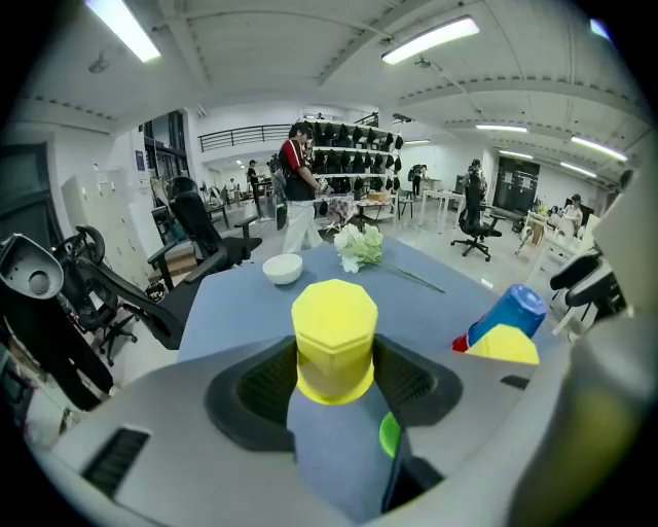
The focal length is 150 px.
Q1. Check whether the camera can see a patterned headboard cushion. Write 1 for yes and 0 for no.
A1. 0

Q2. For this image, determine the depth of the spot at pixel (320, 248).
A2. about 54.7 cm

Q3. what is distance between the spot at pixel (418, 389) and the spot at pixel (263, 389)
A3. about 8.3 cm

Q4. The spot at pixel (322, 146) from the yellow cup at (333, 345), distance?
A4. about 263.1 cm

